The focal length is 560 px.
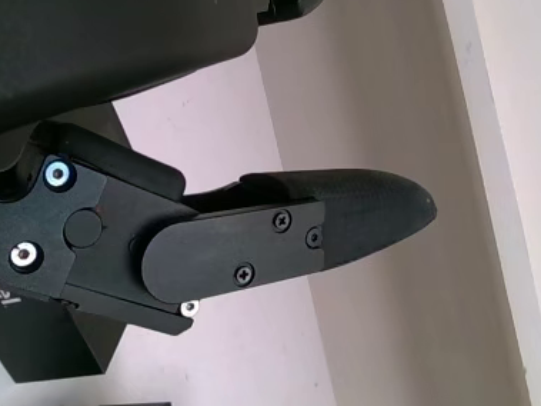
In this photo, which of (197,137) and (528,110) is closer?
(197,137)

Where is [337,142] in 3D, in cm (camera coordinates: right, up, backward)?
(6.7, 6.2, -57.8)

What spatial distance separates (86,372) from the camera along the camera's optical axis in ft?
0.60

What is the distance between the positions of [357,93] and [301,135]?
69 mm

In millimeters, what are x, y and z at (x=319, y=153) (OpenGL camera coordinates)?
(49, 51, -584)

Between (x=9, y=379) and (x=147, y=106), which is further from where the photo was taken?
(x=147, y=106)

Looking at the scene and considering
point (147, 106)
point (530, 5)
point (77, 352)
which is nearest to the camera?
point (77, 352)

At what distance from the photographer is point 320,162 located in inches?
23.04

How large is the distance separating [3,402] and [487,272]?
0.50 meters

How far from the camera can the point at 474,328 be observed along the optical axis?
0.60 meters

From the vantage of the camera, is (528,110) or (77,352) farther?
(528,110)

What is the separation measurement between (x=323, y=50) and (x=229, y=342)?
318mm

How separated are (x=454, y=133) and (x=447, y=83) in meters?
0.05

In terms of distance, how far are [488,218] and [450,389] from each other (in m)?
0.19

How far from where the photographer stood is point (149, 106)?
337 mm

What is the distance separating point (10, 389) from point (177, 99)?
237 millimetres

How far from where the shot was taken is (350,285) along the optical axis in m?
0.61

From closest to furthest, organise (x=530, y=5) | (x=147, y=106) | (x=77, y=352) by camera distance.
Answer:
(x=77, y=352) → (x=147, y=106) → (x=530, y=5)

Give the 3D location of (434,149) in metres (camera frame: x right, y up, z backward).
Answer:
(0.159, 0.053, -0.566)

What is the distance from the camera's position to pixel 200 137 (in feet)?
1.33

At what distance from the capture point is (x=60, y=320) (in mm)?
174

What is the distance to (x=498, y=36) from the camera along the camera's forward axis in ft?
1.76

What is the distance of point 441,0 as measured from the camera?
0.53 m
